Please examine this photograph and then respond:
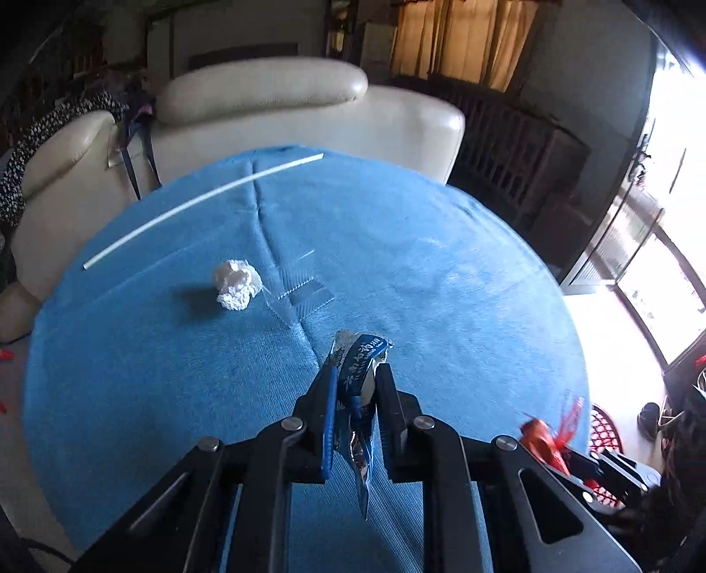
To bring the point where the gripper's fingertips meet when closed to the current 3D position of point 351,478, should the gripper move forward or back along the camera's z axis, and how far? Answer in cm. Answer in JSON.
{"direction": "forward", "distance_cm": 5.2}

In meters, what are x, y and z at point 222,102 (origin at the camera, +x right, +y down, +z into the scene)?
(-0.290, -0.445, 0.427)

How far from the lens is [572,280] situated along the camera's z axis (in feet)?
3.925

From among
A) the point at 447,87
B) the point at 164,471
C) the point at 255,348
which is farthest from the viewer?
the point at 447,87

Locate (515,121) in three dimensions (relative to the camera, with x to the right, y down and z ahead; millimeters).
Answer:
(1123, -1253, 1303)

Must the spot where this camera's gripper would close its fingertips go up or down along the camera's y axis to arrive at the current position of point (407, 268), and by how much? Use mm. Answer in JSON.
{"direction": "up", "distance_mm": 80}

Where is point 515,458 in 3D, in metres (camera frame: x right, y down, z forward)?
(0.048, 0.046, 0.059)

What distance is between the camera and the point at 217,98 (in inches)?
16.32

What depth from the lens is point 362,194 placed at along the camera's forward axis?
0.471 m

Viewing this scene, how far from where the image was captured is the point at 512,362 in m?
0.268

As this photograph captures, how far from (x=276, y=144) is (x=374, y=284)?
0.504 m

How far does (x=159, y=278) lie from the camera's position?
0.292 m

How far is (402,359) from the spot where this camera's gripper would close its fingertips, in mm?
141

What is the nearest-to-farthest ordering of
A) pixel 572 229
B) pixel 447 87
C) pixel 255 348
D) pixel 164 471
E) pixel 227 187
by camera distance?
pixel 164 471 → pixel 255 348 → pixel 227 187 → pixel 572 229 → pixel 447 87

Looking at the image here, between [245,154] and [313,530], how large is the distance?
2.333ft

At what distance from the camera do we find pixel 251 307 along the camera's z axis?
0.281m

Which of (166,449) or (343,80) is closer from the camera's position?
(166,449)

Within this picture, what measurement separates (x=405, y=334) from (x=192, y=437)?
23.2cm

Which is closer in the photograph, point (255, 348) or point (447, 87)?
point (255, 348)

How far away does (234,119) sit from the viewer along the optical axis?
487 millimetres

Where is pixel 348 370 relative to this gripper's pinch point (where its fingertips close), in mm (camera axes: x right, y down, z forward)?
(-2, -4, -9)

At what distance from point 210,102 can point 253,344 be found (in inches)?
21.86

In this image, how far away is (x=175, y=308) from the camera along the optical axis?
0.267 meters

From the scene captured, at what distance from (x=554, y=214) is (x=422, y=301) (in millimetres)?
1866

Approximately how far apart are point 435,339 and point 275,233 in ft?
0.846

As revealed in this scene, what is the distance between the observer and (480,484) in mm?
66

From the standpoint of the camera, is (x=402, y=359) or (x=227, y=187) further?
(x=227, y=187)
